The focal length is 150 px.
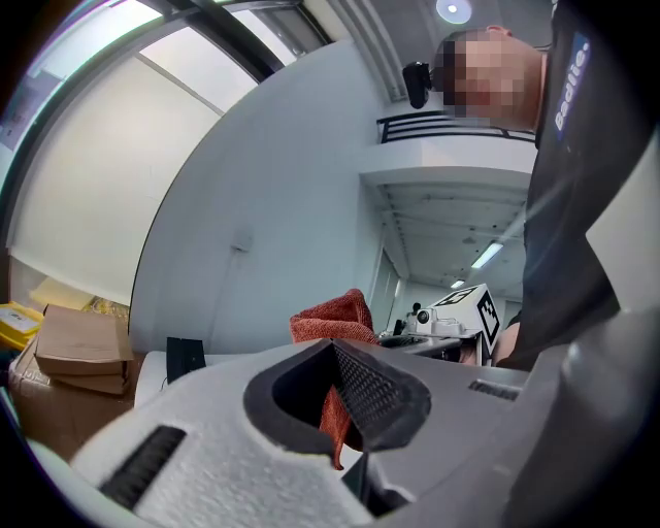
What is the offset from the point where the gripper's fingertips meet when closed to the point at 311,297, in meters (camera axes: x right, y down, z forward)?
(-0.147, 0.205, 1.018)

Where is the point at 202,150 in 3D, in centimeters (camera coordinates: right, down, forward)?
(-50.7, -44.7, 42.9)

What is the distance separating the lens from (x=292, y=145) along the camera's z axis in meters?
0.79

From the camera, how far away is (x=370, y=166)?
149.8cm

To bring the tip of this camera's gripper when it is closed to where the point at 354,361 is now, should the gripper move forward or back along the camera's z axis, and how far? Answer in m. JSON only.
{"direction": "back", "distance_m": 0.029}

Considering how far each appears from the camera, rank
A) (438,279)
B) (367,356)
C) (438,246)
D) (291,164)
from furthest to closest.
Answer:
1. (438,279)
2. (438,246)
3. (291,164)
4. (367,356)

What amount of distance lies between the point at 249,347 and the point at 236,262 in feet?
1.51

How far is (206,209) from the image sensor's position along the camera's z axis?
50.4cm

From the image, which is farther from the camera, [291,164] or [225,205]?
[291,164]

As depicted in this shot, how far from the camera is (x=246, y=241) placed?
2.211 feet

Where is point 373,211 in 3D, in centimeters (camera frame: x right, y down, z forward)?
(58.2, -68.9, 201.2)

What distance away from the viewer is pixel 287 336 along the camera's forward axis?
949mm

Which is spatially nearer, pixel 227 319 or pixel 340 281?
pixel 227 319

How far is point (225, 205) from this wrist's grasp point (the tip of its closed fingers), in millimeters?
711

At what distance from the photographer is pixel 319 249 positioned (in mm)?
1142

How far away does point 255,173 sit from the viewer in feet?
2.13

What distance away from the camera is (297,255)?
3.158 ft

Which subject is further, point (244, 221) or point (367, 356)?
point (244, 221)

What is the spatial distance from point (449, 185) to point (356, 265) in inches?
60.33

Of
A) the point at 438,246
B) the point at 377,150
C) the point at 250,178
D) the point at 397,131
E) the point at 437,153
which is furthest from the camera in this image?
the point at 438,246

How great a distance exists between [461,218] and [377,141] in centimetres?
171.1

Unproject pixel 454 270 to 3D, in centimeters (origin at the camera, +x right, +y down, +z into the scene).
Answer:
(346.3, 22.8, 370.1)

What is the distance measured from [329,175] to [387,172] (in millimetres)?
706

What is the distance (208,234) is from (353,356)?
2.273 ft

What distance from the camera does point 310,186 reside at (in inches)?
38.50

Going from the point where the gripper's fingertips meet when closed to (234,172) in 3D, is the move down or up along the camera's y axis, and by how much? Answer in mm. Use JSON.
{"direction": "up", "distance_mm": 452}

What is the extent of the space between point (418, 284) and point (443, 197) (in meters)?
3.70
